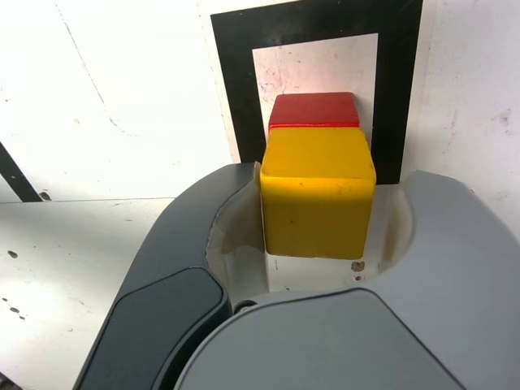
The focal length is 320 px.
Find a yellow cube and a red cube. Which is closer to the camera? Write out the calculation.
Yellow cube: at (318, 196), depth ~ 10.8 cm
Red cube: at (314, 110), depth ~ 15.0 cm
Depths: 10.8 < 15.0
Answer: yellow cube
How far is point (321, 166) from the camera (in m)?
0.111
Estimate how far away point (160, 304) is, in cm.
6.8
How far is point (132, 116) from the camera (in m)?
0.194
